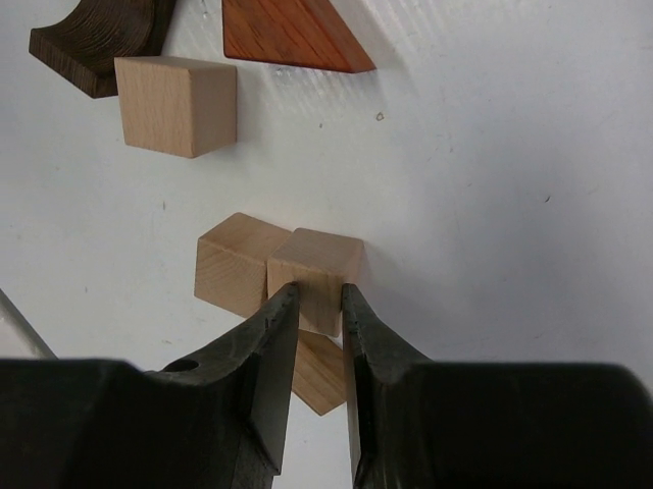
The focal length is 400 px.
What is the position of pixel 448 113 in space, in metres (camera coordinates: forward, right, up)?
(0.135, 0.038, 0.044)

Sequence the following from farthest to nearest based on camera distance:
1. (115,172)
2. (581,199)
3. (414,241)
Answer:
(115,172) > (414,241) > (581,199)

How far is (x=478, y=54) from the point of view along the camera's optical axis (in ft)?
0.409

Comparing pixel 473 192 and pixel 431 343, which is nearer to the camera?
pixel 473 192

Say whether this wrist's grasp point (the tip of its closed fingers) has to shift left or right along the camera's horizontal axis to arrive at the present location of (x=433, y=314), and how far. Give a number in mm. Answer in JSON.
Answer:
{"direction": "right", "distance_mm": 47}

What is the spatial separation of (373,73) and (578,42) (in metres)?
0.061

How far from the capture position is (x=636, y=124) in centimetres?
12.0

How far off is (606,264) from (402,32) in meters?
0.106

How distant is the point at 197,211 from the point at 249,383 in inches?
5.04

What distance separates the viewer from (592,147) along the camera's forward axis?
0.413ft

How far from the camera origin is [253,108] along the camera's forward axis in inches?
6.13

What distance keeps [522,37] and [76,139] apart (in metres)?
0.195

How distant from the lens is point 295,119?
6.00 inches

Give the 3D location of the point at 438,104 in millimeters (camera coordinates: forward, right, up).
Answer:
(134, 35, 47)

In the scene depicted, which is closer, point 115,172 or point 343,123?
point 343,123

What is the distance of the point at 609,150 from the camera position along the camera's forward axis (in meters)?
0.125

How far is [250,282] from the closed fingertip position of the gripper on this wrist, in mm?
28

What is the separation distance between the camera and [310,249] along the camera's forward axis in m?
0.155

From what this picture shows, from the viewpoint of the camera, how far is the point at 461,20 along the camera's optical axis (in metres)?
0.122

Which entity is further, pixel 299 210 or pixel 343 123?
pixel 299 210

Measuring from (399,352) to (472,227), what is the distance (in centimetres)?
8.1

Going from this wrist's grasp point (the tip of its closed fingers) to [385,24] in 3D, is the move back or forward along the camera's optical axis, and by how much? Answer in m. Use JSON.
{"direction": "back", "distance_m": 0.020}

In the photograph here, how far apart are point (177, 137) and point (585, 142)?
13.4 centimetres

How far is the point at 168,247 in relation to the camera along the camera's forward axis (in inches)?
7.93

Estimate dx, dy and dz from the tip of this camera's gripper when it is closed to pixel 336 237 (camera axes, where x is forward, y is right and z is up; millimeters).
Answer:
(16, 6, 20)

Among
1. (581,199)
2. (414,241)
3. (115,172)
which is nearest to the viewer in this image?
(581,199)

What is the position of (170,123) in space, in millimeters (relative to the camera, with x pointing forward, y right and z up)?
(136, -56, 41)
